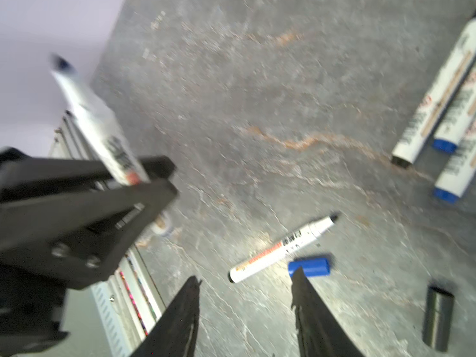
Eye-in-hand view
Input: In the wrist camera's image, what's the vertical gap between the black pen cap and the gripper's pointing direction? Tell me briefly.
Output: 5.8 centimetres down in the tool frame.
Input: Find the distance between the black pen cap and the camera. Tell me briefly.
Output: 14.0 centimetres.
Input: Gripper needs to go left or right to reach the black pen cap? Tell me briefly.
Output: Right!
